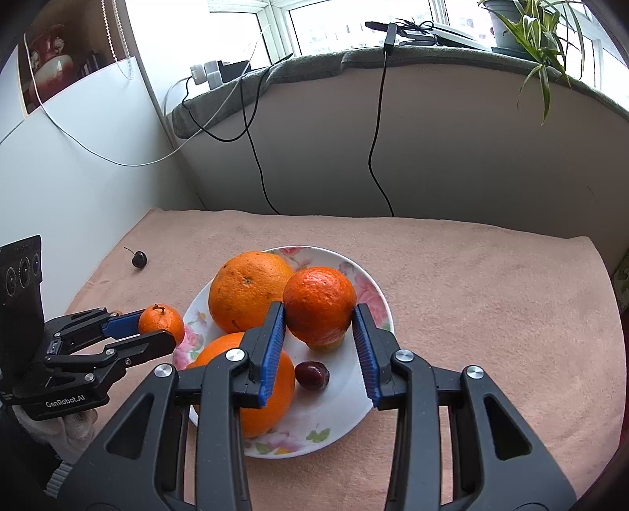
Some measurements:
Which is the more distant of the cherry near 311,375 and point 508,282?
point 508,282
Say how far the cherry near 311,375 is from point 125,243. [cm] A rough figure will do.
approx. 49 centimeters
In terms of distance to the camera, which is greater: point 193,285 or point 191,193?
point 191,193
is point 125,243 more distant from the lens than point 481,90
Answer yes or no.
yes
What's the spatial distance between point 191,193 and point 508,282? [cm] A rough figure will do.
approx. 70 centimeters
